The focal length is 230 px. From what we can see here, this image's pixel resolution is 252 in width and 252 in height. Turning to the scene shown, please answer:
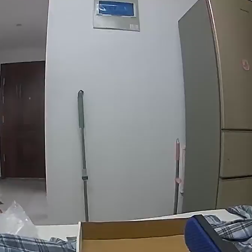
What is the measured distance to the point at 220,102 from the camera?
1.13 meters

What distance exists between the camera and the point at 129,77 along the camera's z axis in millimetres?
1523

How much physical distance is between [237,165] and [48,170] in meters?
1.13

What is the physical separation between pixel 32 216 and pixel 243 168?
2.16 metres

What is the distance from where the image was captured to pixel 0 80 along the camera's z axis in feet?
12.28

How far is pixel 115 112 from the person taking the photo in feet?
4.91

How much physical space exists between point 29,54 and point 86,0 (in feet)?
9.31

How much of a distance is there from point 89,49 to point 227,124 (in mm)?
980

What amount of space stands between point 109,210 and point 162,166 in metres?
0.47

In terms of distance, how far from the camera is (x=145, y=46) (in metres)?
1.55

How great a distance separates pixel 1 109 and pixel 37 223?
8.287 feet

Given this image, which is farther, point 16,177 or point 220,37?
point 16,177

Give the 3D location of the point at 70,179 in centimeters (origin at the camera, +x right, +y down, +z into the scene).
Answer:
(-35.4, 34.2, 142.0)

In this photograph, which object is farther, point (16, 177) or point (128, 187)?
point (16, 177)

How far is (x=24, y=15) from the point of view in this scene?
262.5 cm

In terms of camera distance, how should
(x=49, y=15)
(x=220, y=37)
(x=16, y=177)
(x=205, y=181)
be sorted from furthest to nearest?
(x=16, y=177)
(x=49, y=15)
(x=205, y=181)
(x=220, y=37)

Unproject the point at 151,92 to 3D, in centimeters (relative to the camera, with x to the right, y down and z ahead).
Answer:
(17.4, -22.7, 154.9)

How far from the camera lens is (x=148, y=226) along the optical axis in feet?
1.41

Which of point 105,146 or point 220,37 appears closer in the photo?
point 220,37

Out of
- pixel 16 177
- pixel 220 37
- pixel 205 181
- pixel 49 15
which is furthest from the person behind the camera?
pixel 16 177

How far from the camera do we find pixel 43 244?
325 millimetres

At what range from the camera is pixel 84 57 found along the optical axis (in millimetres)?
1467

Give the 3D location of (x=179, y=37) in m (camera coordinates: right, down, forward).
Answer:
(0.411, -0.653, 1.585)
